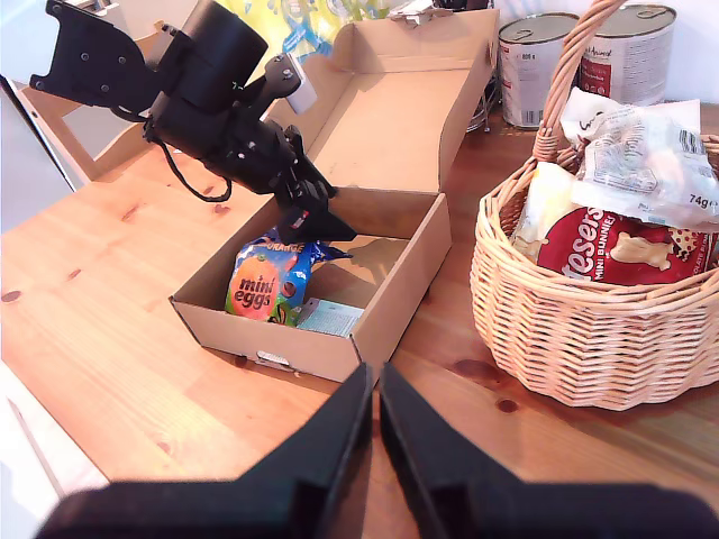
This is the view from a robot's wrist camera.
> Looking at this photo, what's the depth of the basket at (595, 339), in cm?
That's 29.3cm.
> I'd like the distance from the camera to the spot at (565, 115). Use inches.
The camera is 15.1in from the spot at (565, 115).
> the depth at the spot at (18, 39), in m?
I'd say 0.315m.
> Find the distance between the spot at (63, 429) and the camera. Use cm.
46.4cm from the camera.
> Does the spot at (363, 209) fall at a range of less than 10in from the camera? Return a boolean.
False
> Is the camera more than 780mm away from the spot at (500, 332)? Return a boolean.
False
